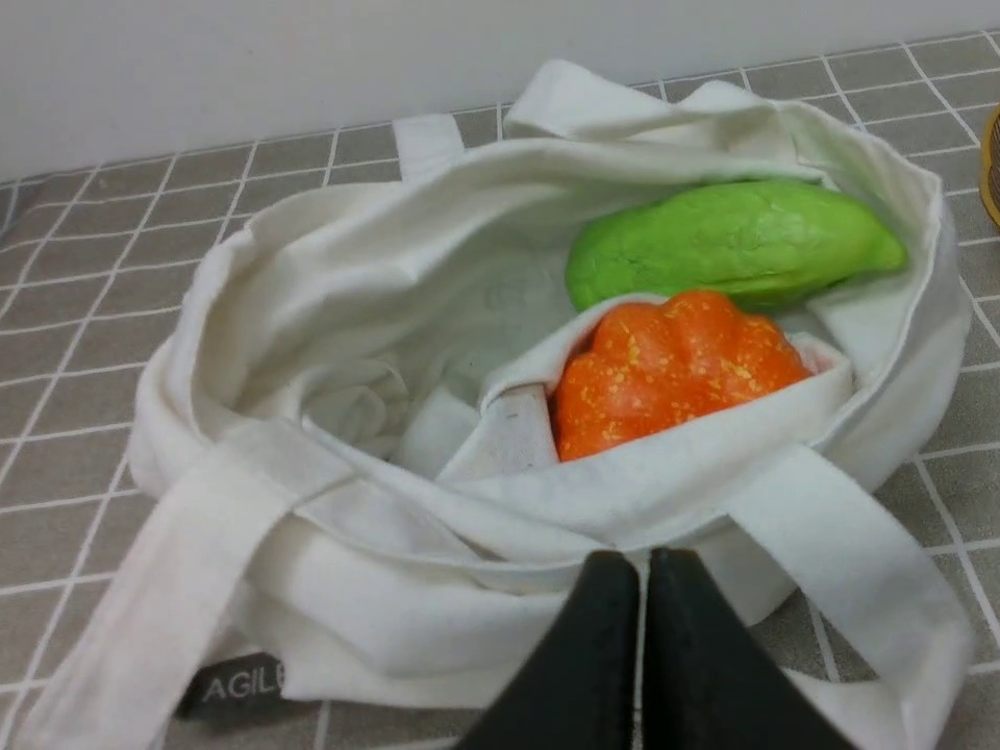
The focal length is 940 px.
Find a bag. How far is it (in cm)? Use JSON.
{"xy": [374, 527], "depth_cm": 21.5}
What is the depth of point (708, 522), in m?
0.22
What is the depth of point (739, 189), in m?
0.30
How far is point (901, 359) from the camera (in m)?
0.25
